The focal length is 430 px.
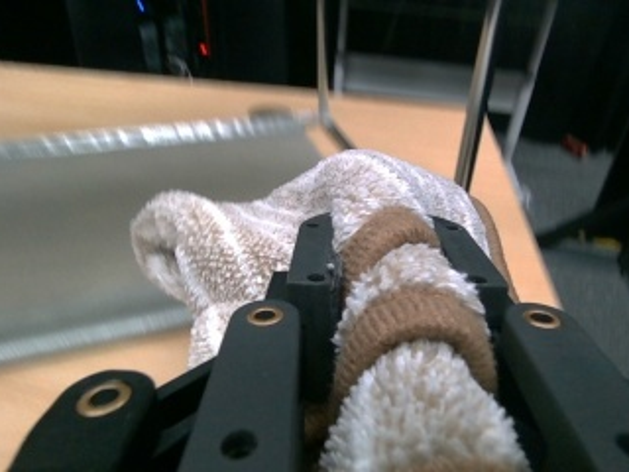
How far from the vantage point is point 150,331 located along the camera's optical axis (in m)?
0.236

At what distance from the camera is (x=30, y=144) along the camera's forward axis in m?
0.418

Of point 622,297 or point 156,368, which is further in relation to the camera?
point 622,297

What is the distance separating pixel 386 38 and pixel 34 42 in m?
1.261

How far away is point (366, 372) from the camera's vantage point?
0.067m

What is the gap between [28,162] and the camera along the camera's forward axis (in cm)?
38.9

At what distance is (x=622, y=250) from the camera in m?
1.242

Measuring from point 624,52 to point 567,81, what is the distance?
0.736 ft

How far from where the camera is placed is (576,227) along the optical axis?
1.213 meters

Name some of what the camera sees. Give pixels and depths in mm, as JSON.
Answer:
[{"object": "bunched cloth", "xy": [252, 244], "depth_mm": 132}]

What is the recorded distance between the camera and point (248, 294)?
12.0 cm

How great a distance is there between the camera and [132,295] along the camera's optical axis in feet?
0.847

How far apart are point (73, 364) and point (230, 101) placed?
0.385 metres

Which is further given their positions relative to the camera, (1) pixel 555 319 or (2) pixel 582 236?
(2) pixel 582 236

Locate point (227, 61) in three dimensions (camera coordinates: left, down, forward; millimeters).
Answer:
(340, -682, 1696)

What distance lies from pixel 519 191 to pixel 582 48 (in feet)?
2.258

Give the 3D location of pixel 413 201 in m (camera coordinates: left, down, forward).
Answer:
(-0.024, -0.008, 0.101)

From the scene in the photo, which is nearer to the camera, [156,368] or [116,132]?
[156,368]
